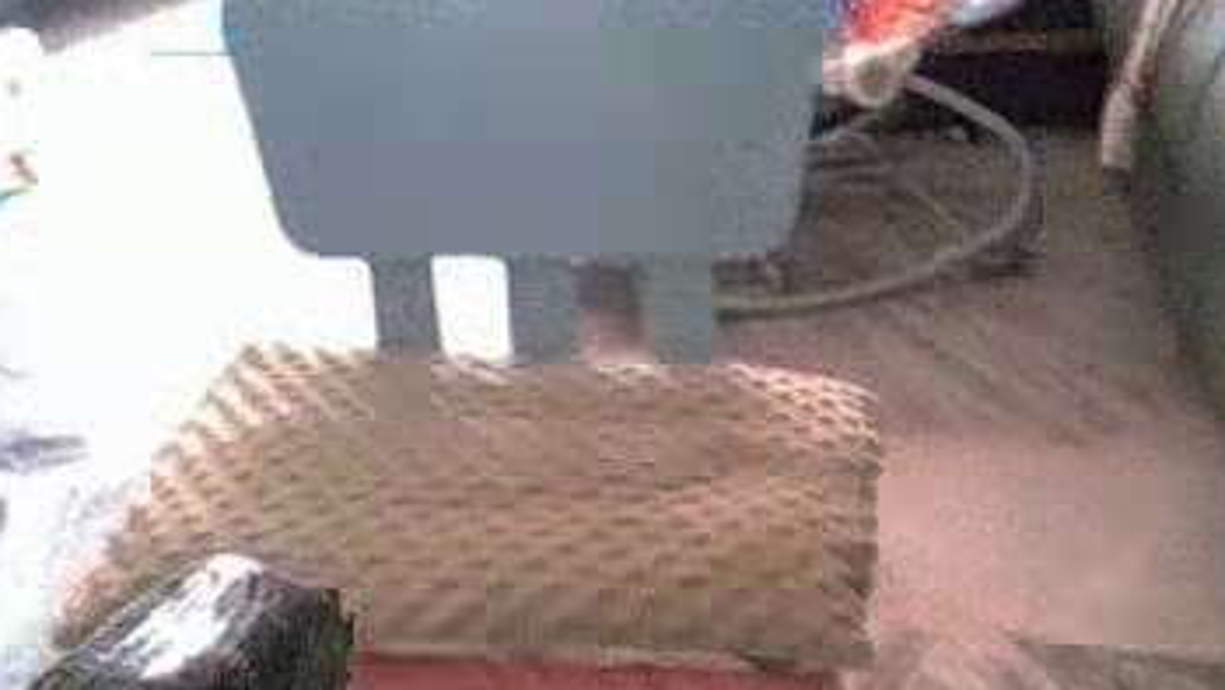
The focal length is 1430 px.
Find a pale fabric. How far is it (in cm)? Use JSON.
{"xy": [488, 506], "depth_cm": 79.8}
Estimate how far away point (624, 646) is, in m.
0.739
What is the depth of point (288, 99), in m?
0.902
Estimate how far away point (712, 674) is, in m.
0.746
